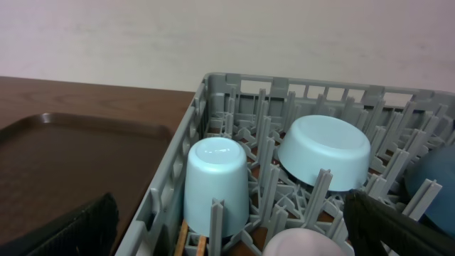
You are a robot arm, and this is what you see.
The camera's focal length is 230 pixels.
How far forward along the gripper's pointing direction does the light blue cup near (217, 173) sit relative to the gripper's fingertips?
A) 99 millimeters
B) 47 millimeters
A) 99 millimeters
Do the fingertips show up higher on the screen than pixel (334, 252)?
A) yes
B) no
A) yes
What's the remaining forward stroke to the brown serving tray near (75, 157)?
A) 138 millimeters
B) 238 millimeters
B) 238 millimeters
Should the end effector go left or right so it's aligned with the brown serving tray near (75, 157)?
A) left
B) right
A) left
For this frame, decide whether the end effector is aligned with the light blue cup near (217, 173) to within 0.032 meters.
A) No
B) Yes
A) No
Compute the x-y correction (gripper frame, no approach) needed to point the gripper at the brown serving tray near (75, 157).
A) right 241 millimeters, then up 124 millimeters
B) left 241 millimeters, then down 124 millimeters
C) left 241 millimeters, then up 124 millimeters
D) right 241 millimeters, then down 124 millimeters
B) left 241 millimeters, then down 124 millimeters
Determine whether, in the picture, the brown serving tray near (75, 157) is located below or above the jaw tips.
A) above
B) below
A) above
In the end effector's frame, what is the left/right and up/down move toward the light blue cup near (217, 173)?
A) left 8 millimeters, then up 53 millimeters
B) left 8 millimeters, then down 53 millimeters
B) left 8 millimeters, then down 53 millimeters
